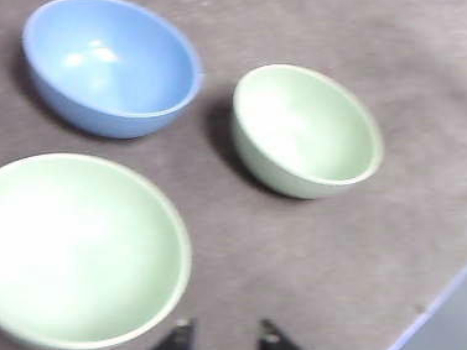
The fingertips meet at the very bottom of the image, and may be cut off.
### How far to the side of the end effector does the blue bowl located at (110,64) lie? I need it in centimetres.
Relative to the jaws, the side-to-side position of the blue bowl located at (110,64) is 10.2 cm left.

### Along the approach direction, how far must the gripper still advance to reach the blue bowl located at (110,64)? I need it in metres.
The along-axis distance from the fingertips to the blue bowl located at (110,64) works out to 0.403 m.

